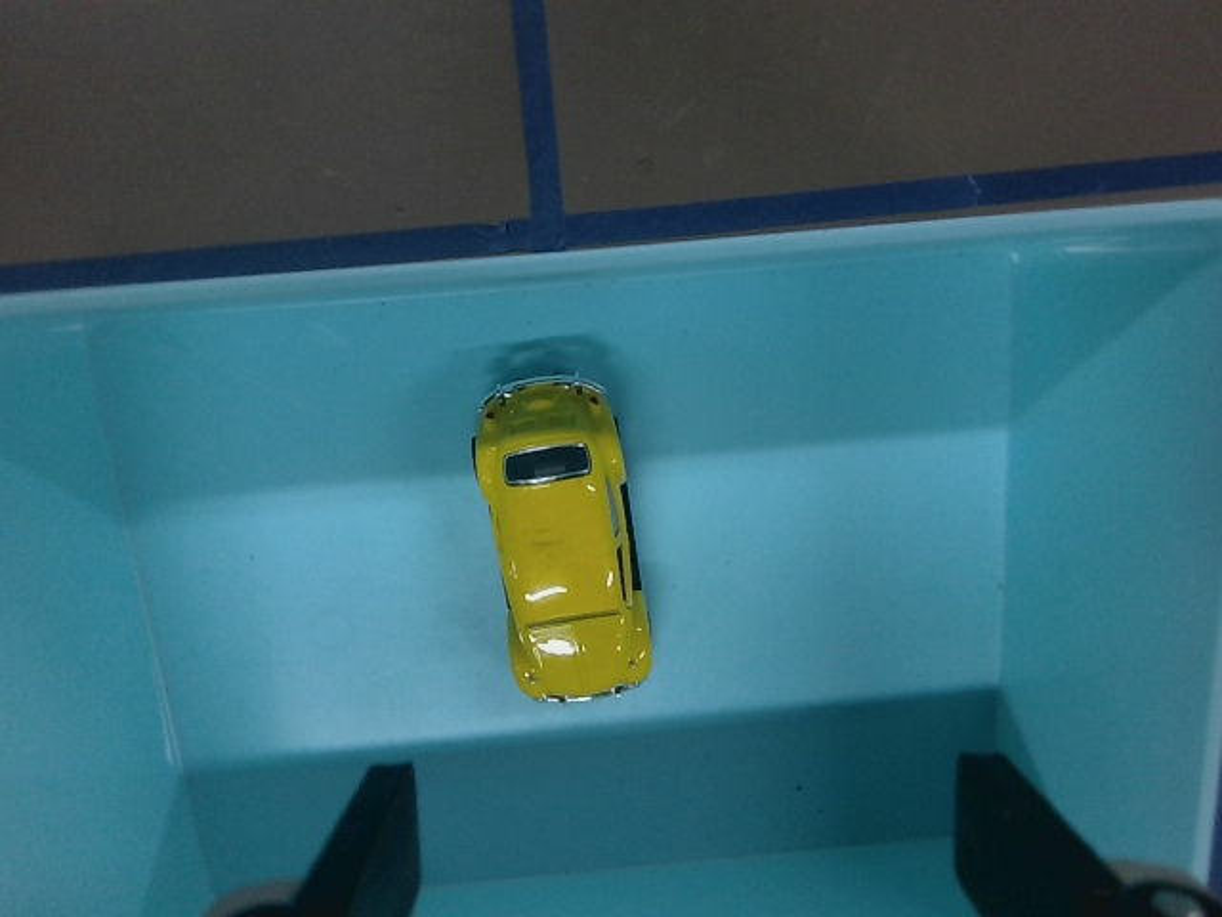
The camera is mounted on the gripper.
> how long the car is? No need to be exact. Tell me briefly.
Probably 0.10 metres.
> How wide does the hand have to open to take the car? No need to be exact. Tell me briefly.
Close to 0.04 metres.
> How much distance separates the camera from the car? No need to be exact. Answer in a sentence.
It's 0.25 metres away.
